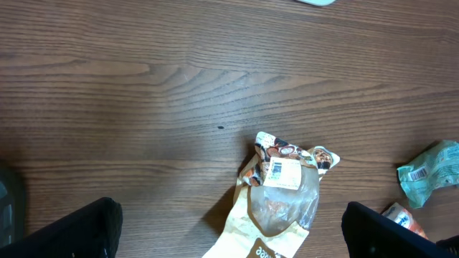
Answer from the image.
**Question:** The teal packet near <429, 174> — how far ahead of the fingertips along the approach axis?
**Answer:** 0.236 metres.

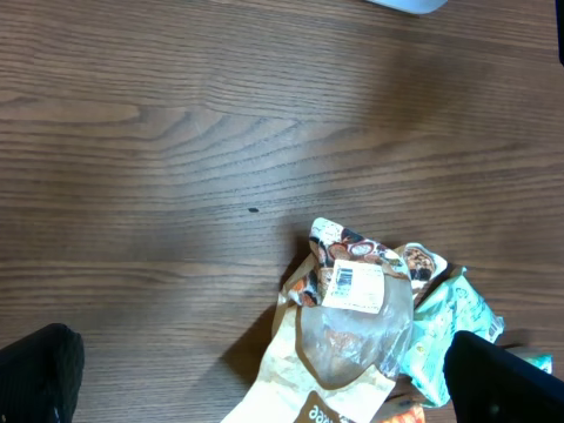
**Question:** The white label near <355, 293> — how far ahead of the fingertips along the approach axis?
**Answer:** 0.163 metres.

